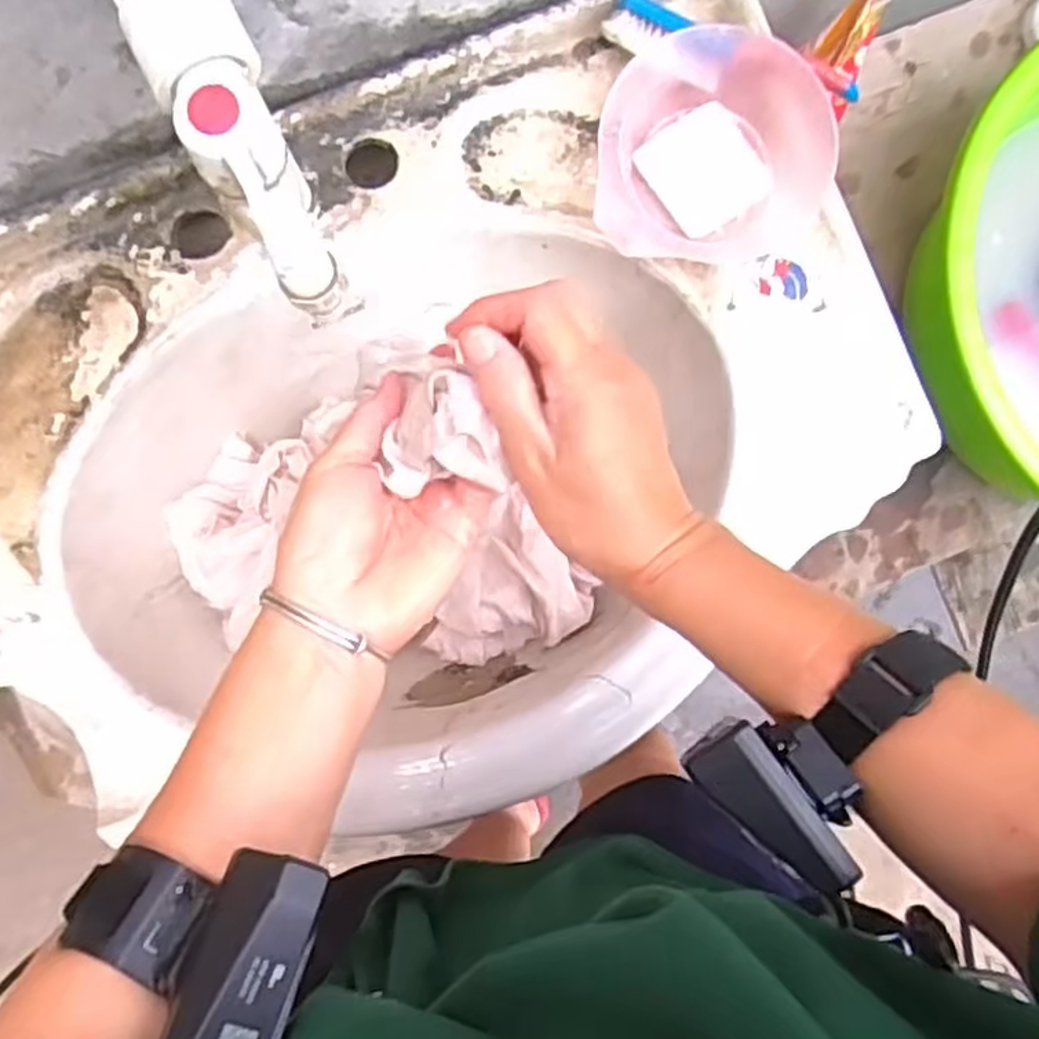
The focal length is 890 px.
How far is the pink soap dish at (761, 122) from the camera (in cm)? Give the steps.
Edge pixels: (597, 144), (838, 144)
Real size ≈ 13.7 cm
Apparent size = 838 - 597 = 241 px
Depth = focal length · real size / apparent size = 890 · 13.7 / 241 = 50.6 cm
